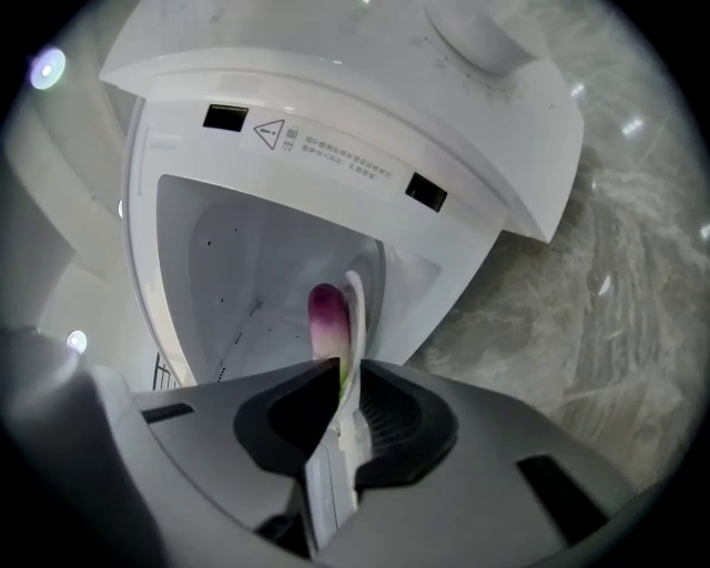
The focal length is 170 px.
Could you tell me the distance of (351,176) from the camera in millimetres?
70

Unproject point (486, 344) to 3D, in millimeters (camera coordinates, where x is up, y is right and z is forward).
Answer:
(-46, 96, 100)

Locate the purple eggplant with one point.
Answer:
[324, 323]

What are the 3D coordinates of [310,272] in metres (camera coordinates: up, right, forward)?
(0.019, -0.098, 0.362)

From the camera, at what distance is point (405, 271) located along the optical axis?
13.9 cm

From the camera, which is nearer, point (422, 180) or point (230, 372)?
point (422, 180)

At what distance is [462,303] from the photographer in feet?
0.42

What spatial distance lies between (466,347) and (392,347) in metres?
0.07

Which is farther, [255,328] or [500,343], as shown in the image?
[255,328]

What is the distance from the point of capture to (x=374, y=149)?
6.4cm

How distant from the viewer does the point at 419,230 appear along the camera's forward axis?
88 millimetres

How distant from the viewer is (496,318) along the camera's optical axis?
0.322 feet

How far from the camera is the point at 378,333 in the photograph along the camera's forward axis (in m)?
0.16

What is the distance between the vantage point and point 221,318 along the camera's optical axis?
0.760 ft

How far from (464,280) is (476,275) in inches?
1.03

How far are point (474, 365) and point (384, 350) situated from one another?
79 millimetres

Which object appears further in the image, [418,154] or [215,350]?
[215,350]

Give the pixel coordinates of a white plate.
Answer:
(355, 316)

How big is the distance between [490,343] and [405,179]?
12.2 centimetres
